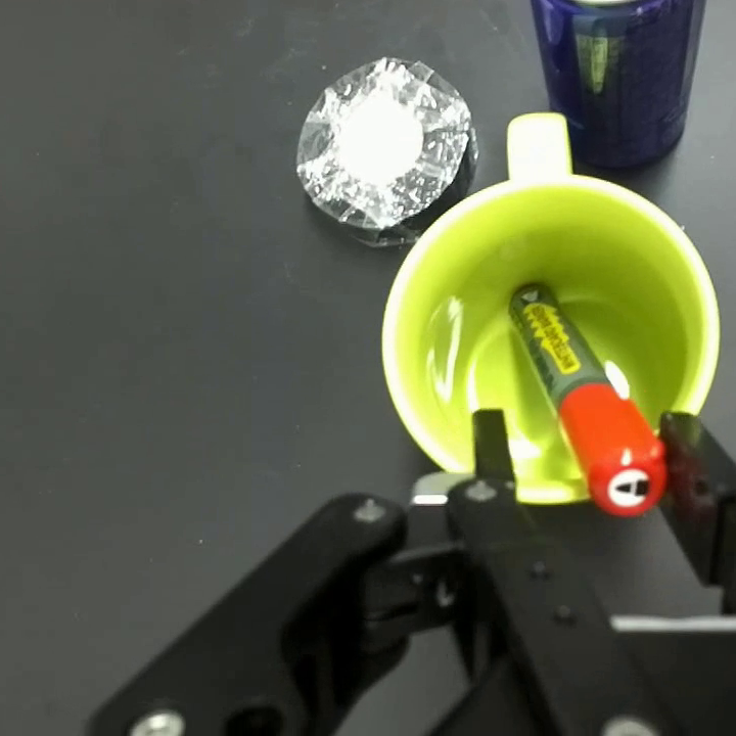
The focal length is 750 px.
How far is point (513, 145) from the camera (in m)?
0.226
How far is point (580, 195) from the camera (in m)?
0.201
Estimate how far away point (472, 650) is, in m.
0.113
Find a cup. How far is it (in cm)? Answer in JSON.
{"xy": [558, 228], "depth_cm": 22.5}
